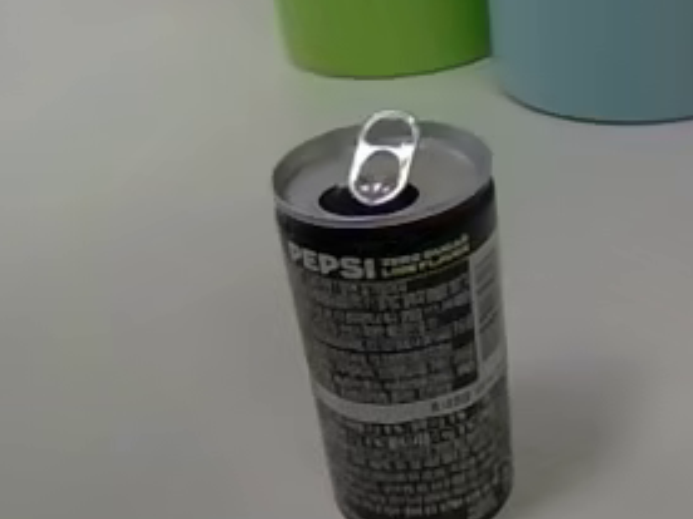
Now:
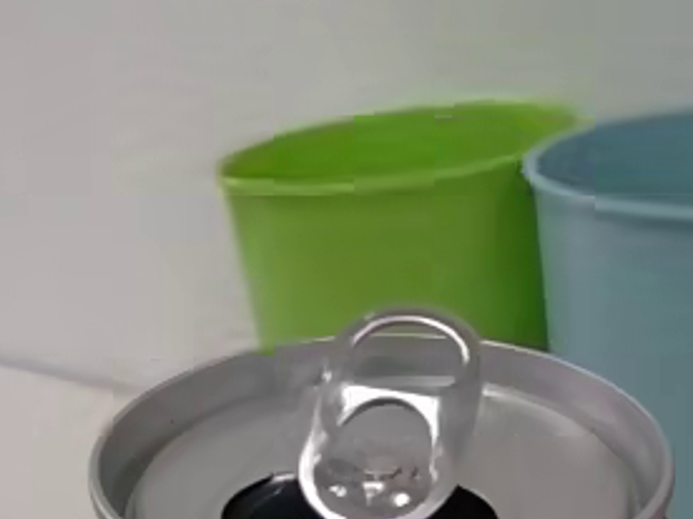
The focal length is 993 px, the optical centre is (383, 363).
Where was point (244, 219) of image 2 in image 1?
out of view
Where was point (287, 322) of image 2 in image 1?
out of view
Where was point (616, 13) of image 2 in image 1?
out of view
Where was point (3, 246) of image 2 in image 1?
out of view
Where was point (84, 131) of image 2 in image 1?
out of view
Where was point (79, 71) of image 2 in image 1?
out of view
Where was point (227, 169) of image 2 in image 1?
out of view
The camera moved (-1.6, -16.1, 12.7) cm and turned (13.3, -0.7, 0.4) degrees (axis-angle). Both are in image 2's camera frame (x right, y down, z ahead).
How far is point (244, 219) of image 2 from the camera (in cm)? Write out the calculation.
Match in image 1: out of view, so can't triangulate
Estimated depth ≈ 39.5 cm
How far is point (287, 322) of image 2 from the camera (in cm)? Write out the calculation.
Match in image 1: out of view, so can't triangulate
Estimated depth ≈ 40.3 cm
